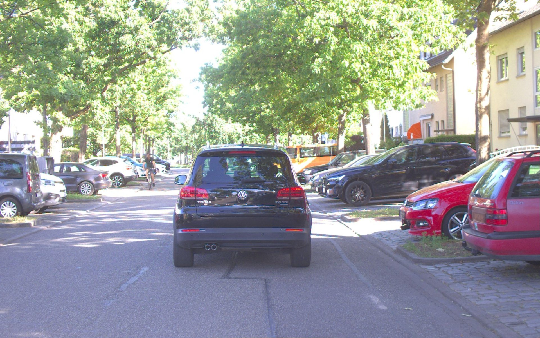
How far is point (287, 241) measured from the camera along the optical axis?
11.9 m

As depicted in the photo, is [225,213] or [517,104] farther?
[517,104]

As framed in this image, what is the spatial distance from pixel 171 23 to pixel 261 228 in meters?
32.8

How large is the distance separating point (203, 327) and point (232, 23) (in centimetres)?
3521

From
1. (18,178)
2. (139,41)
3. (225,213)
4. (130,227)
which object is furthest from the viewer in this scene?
(139,41)

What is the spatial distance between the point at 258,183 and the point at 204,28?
32469 millimetres

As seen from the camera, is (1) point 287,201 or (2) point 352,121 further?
(2) point 352,121

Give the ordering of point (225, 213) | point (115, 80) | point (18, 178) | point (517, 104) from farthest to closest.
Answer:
1. point (115, 80)
2. point (517, 104)
3. point (18, 178)
4. point (225, 213)

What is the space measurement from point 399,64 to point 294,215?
2626cm

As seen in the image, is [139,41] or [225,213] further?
[139,41]

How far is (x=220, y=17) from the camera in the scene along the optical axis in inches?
1649

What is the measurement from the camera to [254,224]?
38.8 feet

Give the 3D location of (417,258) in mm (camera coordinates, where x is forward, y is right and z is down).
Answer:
(13908, 2156, 1338)

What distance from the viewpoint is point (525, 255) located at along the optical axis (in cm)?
1079

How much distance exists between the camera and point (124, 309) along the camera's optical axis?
9875 millimetres

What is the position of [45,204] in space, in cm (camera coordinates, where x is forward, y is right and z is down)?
(2613, -603, 104)

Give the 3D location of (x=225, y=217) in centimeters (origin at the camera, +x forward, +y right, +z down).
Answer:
(1184, -52, 63)

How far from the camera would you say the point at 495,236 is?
440 inches

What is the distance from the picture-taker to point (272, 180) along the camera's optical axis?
1191cm

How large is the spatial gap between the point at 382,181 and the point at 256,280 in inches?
605

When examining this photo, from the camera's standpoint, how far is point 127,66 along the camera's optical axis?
1787 inches

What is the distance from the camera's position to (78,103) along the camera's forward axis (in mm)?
38061

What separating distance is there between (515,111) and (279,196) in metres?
38.9
